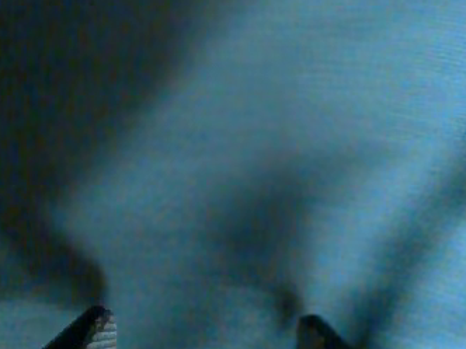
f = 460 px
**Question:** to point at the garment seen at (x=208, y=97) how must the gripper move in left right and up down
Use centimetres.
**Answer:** 0.1 centimeters to the right, then 4.9 centimeters up.

